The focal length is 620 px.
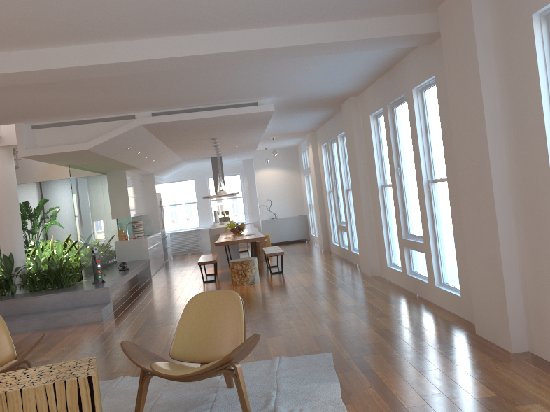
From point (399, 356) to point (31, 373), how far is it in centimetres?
270

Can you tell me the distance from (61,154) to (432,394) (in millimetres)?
6326

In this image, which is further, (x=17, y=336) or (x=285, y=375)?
(x=17, y=336)

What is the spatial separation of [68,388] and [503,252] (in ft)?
10.2

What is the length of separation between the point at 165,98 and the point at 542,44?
4.79m

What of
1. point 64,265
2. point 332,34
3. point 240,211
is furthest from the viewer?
point 240,211

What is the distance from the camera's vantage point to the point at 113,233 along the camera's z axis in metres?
13.1

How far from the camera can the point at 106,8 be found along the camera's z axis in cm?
431

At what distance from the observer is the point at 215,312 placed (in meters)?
4.44

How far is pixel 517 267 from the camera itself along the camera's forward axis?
4578 millimetres

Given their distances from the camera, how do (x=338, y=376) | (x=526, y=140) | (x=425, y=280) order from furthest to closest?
(x=425, y=280), (x=338, y=376), (x=526, y=140)

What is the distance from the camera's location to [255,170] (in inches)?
701

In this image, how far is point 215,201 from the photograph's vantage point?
18.4 m

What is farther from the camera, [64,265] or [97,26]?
[64,265]

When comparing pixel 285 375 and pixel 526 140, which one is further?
pixel 285 375

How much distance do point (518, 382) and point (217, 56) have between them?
137 inches

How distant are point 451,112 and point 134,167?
8467 millimetres

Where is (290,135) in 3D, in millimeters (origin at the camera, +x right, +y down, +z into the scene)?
(361, -1614, 14138)

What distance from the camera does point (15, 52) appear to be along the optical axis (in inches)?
202

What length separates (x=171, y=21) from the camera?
4780 mm

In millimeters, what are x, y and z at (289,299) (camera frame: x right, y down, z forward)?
(189, 1224, 8125)

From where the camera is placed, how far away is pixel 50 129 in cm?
835

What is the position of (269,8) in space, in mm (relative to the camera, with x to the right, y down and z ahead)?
(-40, -1513, 4716)
